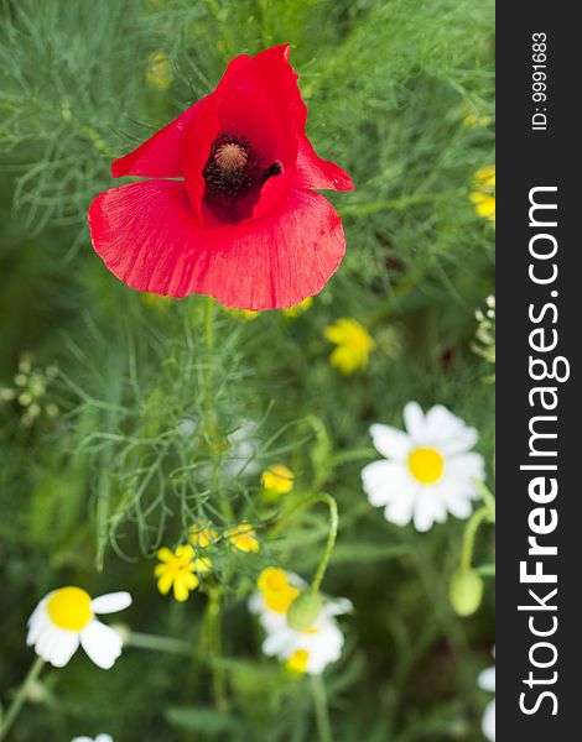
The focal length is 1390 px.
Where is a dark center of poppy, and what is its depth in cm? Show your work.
Location: (235, 177)
Edge pixels: (228, 221), (242, 136)
Apparent size = sqrt((242 - 228)**2 + (221 - 136)**2) = 86 px
True size ~ 2.3 cm
Distance from the camera = focal length * true size / apparent size = 1390 * 2.3 / 86 = 37.2 cm
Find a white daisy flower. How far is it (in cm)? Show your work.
Location: (424, 468)
Edge pixels: (391, 522), (455, 416)
Apparent size = sqrt((455 - 391)**2 + (522 - 416)**2) = 124 px
True size ~ 3.8 cm
Distance from the camera = focal length * true size / apparent size = 1390 * 3.8 / 124 = 42.6 cm
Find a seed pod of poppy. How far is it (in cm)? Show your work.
Location: (466, 591)
Edge pixels: (463, 615), (469, 569)
Apparent size = sqrt((469 - 463)**2 + (615 - 569)**2) = 46 px
True size ~ 1.4 cm
Distance from the camera = focal length * true size / apparent size = 1390 * 1.4 / 46 = 42.3 cm
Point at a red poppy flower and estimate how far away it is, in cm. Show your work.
Location: (228, 197)
Edge pixels: (139, 288), (305, 108)
Apparent size = sqrt((305 - 139)**2 + (288 - 108)**2) = 245 px
True size ~ 6.1 cm
Distance from the camera = focal length * true size / apparent size = 1390 * 6.1 / 245 = 34.6 cm
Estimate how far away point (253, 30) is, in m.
0.393
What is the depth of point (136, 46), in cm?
47.1
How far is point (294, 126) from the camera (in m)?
0.339
